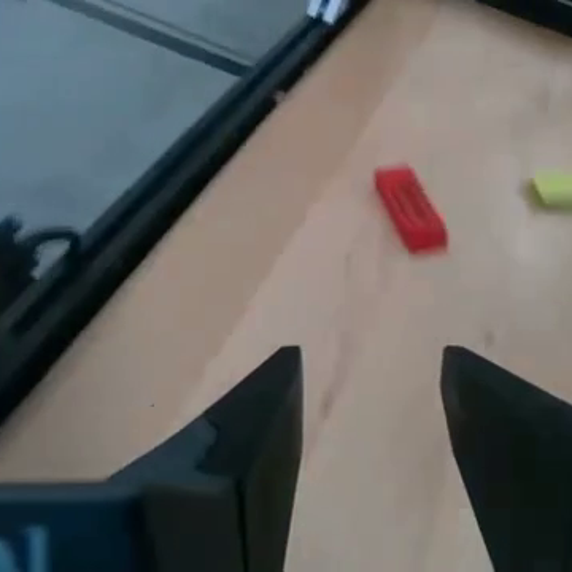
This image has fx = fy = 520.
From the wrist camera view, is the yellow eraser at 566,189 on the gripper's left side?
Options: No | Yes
No
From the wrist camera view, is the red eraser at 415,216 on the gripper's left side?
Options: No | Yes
No
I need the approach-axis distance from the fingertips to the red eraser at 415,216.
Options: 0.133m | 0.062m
0.133m
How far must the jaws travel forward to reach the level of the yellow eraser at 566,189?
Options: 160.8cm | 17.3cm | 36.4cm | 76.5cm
17.3cm
